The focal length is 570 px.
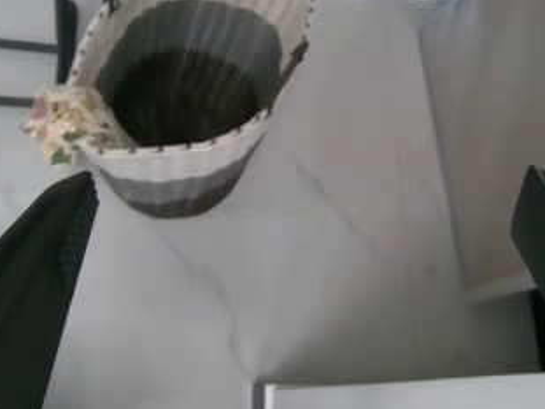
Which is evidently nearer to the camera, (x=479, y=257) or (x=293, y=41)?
(x=293, y=41)

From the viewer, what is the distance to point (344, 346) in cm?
132.7

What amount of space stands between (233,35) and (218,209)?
1.291 ft

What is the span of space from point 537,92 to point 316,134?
1.751 feet

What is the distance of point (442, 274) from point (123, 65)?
0.929 m

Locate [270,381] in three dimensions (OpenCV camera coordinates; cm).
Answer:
(-0.5, 38.7, 124.8)

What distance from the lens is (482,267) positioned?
1424 mm

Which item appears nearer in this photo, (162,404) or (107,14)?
(107,14)

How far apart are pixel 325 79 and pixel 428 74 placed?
1.123ft

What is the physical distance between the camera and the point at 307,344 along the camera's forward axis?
1299mm

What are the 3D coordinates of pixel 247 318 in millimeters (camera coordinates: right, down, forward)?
(-56, 254, 1276)

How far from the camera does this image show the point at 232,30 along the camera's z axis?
1197mm

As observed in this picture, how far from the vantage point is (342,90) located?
1.548m

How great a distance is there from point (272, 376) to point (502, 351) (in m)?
0.621

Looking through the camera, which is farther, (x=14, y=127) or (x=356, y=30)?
(x=356, y=30)

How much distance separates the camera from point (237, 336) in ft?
4.123

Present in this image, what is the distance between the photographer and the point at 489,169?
143.4 cm

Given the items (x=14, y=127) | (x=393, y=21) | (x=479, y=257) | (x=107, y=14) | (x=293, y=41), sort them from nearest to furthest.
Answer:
(x=107, y=14), (x=293, y=41), (x=14, y=127), (x=479, y=257), (x=393, y=21)

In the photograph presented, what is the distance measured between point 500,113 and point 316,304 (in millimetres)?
665

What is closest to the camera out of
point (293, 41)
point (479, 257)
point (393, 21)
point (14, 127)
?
point (293, 41)

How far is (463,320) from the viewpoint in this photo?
1.446m

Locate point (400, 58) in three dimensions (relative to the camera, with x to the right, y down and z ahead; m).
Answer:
(0.370, -0.424, 1.653)

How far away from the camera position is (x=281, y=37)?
44.91 inches
